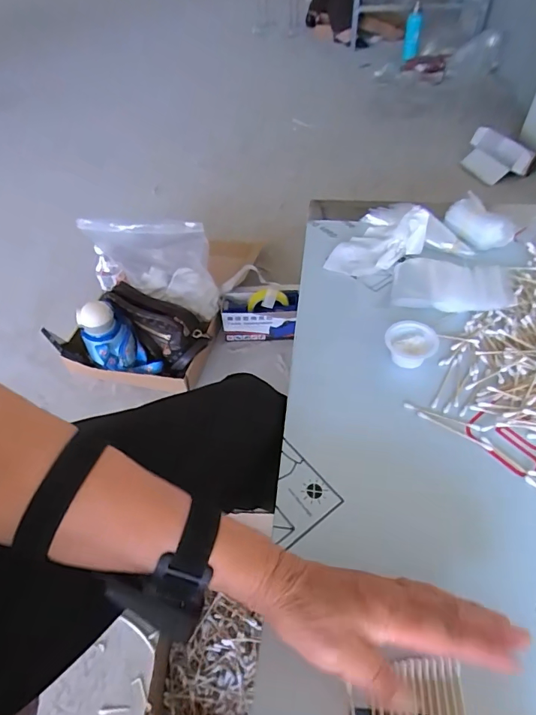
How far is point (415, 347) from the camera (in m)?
0.462
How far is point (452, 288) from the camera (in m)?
0.530
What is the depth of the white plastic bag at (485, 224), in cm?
60.3
